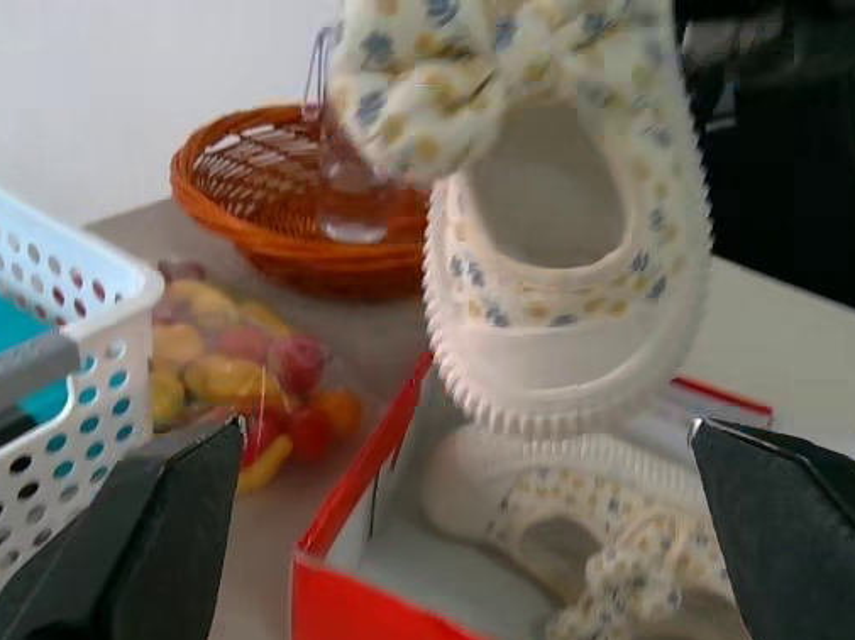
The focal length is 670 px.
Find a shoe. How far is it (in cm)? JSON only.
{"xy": [635, 568], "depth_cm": 25.8}
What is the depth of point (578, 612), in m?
0.273
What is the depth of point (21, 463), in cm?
24.6
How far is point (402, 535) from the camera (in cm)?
31.8
